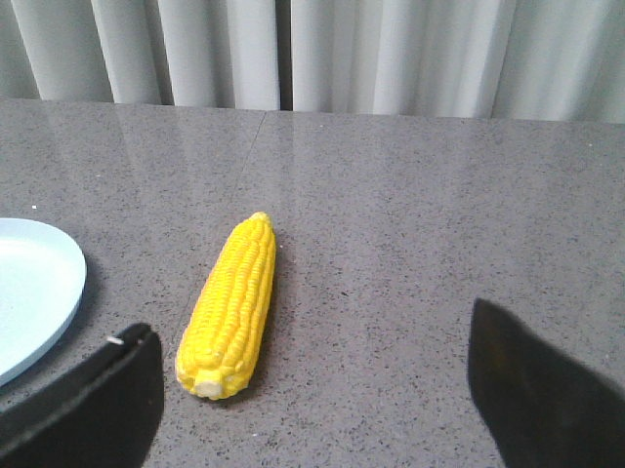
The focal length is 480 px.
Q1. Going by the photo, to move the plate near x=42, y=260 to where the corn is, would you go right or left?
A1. right

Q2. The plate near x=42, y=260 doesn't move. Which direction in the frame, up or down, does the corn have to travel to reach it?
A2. up

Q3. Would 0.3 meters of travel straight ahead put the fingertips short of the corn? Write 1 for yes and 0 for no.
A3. 0

